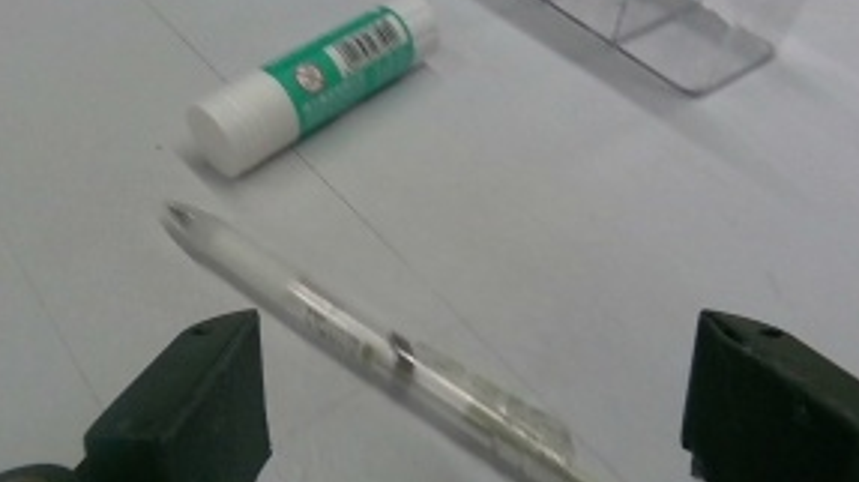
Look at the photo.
Does the glue stick at <288, 97> fit in 1 centimetre of space side to side?
[A] Yes
[B] No

B

